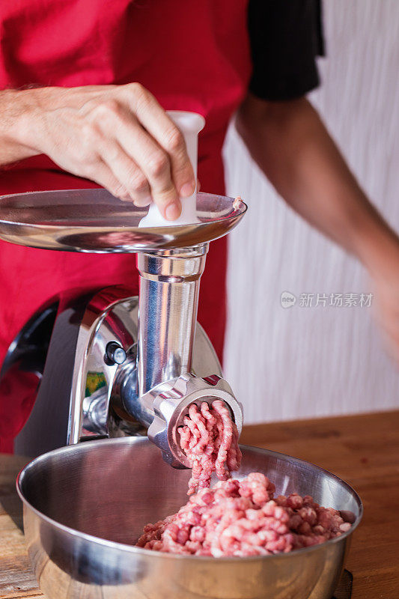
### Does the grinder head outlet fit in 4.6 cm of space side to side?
no

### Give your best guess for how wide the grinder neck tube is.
~4.5 cm

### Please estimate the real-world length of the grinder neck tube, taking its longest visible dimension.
~11.2 cm

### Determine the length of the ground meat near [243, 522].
~14.6 cm

